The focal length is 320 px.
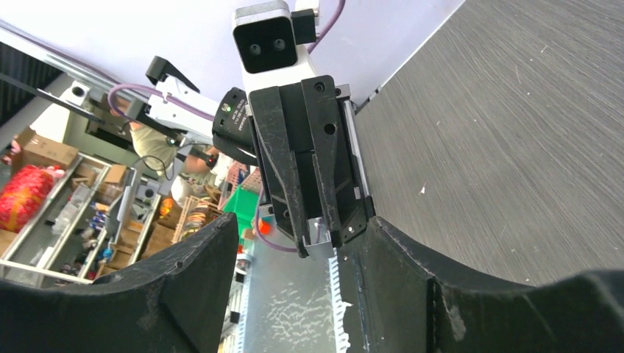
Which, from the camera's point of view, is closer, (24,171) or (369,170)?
(369,170)

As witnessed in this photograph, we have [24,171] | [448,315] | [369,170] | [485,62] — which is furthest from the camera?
[24,171]

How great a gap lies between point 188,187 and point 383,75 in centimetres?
344.3

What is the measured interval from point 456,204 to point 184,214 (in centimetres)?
366.0

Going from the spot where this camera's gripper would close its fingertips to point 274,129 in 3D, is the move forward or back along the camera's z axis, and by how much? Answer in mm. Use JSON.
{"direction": "forward", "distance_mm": 61}

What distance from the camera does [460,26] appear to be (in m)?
0.588

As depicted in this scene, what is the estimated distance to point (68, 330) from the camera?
4.8 cm

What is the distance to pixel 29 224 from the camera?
10.826ft

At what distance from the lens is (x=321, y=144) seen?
200 mm

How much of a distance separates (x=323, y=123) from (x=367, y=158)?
0.467 metres

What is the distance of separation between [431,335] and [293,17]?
0.699 ft

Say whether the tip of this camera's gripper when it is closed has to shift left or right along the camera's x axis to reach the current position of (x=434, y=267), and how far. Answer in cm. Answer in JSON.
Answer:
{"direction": "right", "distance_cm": 3.5}

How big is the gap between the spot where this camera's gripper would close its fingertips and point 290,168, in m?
0.052

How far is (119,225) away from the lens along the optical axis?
0.699m

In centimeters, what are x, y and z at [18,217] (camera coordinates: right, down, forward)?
(-301.5, 38.3, 327.1)

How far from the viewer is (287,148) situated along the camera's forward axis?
0.202m

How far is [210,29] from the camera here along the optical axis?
69.4cm

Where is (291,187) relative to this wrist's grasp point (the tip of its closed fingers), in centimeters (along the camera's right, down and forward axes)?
(-0.7, -1.4, 3.8)

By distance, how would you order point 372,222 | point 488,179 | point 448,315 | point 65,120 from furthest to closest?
point 65,120 > point 488,179 > point 372,222 > point 448,315

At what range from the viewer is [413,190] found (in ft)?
1.687

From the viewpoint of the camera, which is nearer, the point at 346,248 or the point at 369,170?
the point at 346,248

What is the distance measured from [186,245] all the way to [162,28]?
74.8cm

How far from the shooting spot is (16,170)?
352.9 centimetres

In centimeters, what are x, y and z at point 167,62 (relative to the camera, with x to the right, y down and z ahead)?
(-18.8, -15.7, 42.3)

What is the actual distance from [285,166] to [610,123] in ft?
1.150

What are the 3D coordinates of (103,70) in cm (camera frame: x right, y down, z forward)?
(-49.7, -26.6, 76.5)

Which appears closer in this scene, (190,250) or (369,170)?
(190,250)
